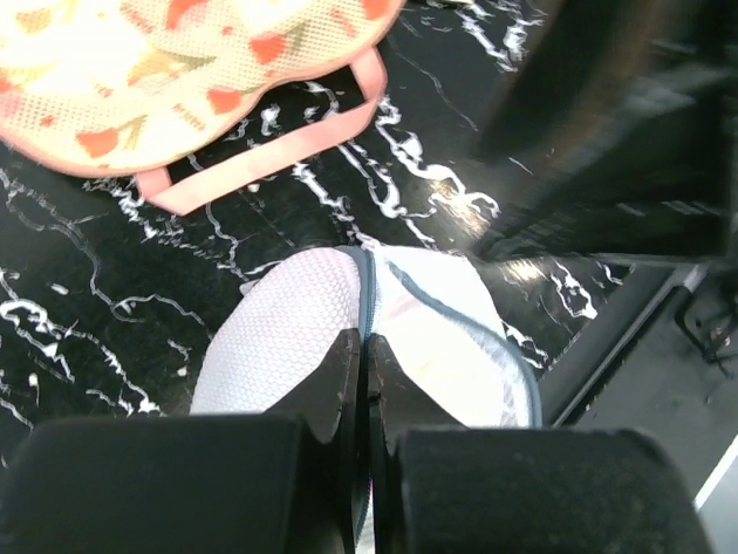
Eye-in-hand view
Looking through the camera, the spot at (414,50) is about 362 mm away.
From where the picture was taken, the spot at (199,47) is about 287 mm away.
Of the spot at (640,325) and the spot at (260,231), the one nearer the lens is the spot at (260,231).
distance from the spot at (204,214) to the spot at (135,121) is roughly 71 mm
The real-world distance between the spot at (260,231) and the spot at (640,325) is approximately 318 mm.
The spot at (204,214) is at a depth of 319 mm.
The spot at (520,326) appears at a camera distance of 355 mm.
